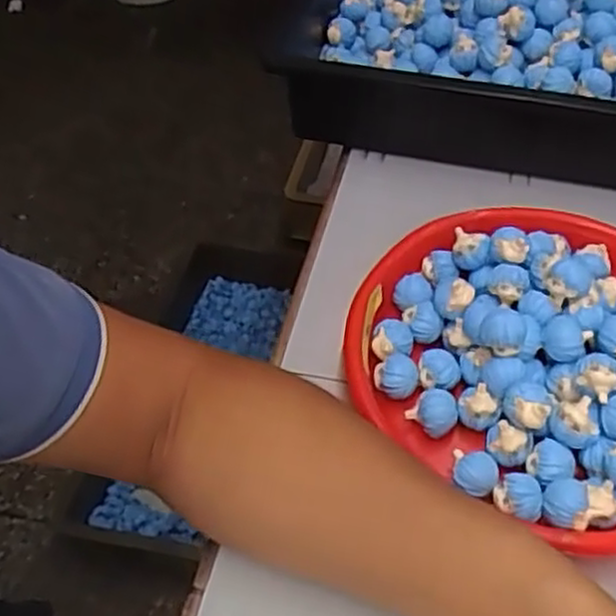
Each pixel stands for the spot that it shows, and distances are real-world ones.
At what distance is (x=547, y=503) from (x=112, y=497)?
91.9cm

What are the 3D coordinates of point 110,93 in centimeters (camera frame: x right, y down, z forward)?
(-53.8, -59.4, 204.6)

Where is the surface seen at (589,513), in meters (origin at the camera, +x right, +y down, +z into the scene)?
(0.155, 0.111, 0.409)

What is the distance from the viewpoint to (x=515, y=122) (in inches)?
22.30

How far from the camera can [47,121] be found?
1.673 meters

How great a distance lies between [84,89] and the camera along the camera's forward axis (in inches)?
81.36

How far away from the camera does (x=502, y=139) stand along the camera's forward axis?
588 millimetres

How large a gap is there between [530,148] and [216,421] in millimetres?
352

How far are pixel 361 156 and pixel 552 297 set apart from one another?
0.240m

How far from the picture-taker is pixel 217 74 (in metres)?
2.020

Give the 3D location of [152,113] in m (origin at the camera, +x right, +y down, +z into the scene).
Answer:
(-0.420, -0.534, 2.024)

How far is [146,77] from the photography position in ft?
6.724

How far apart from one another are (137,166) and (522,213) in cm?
126.0

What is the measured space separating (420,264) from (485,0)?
0.794 ft

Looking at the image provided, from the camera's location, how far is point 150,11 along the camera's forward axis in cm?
213.7

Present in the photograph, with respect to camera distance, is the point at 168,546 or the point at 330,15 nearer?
the point at 330,15

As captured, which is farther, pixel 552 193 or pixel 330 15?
pixel 330 15

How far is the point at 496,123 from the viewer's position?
0.573m

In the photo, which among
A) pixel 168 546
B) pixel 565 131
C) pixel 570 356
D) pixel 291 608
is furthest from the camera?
pixel 168 546

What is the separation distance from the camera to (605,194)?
0.608 metres

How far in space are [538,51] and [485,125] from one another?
84 mm

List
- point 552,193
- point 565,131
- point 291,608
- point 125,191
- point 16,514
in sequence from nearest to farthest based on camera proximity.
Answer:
point 291,608, point 565,131, point 552,193, point 16,514, point 125,191

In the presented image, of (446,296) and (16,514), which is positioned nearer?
(446,296)
